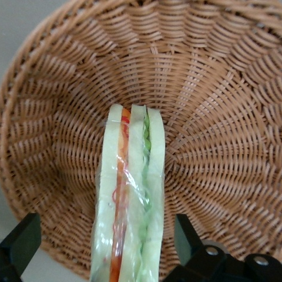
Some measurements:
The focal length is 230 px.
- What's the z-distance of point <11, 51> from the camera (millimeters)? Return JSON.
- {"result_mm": 224}
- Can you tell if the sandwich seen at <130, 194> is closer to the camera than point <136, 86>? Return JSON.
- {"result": true}
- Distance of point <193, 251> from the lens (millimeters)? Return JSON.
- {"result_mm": 112}
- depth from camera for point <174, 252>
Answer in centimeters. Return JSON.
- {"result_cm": 26.1}
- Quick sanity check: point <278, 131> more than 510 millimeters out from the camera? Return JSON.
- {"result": false}
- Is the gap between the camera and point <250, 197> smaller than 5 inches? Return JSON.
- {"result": false}
